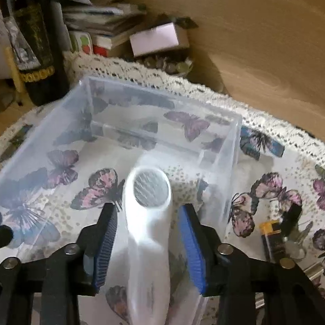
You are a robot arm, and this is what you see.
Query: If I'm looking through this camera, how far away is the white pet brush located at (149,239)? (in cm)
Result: Approx. 15.0 cm
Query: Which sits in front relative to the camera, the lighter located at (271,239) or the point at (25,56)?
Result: The lighter located at (271,239)
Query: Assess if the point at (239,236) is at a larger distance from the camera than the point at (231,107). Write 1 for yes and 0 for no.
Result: 0
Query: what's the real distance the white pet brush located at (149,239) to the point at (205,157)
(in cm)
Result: Approx. 11.3 cm
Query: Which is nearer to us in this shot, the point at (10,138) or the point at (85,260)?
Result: The point at (85,260)
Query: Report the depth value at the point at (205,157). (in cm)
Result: Approx. 22.5 cm
